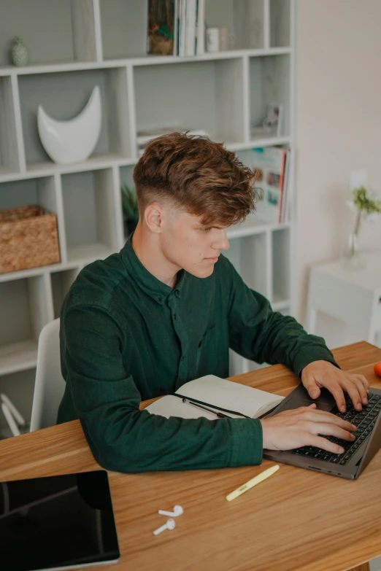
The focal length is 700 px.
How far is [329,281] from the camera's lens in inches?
119

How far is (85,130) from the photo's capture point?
2555 millimetres

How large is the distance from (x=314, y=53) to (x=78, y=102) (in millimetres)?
1013

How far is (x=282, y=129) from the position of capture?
118 inches

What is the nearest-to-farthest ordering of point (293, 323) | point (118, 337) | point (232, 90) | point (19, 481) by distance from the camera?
point (19, 481) → point (118, 337) → point (293, 323) → point (232, 90)

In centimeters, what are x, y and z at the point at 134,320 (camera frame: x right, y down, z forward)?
(-13, 8, 159)

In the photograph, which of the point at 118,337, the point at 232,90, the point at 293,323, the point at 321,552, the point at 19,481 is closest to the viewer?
the point at 321,552

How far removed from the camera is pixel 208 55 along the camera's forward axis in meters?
2.65

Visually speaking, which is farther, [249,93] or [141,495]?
[249,93]

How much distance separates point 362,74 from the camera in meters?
3.10

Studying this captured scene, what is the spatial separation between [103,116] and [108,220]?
421 millimetres

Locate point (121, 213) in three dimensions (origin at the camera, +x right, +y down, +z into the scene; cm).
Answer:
(-26, -28, 267)

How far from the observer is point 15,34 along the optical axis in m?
2.54

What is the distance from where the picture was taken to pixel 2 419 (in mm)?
2949

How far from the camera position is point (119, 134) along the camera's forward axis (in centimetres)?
269

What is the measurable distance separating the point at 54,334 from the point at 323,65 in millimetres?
1825

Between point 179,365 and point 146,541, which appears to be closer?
point 146,541

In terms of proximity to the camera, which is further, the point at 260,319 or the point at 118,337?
the point at 260,319

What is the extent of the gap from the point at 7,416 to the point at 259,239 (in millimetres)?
1286

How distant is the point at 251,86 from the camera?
10.0 ft

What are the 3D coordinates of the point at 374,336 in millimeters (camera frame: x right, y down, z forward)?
(750, 209, 2854)

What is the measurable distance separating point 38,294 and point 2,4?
3.48 feet

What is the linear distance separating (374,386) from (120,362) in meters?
0.60
